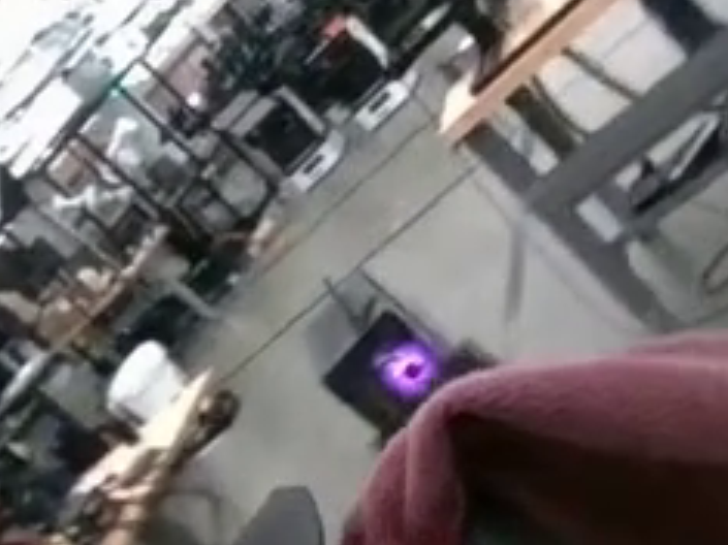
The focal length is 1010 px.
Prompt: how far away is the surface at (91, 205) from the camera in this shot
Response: 508.8 cm

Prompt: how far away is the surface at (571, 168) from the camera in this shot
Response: 265.2 cm

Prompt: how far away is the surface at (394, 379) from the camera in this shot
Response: 245.2 cm

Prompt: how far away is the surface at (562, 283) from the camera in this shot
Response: 342.4 cm

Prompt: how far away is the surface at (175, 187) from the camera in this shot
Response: 516.0 cm

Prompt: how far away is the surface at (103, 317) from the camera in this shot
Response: 518.3 cm

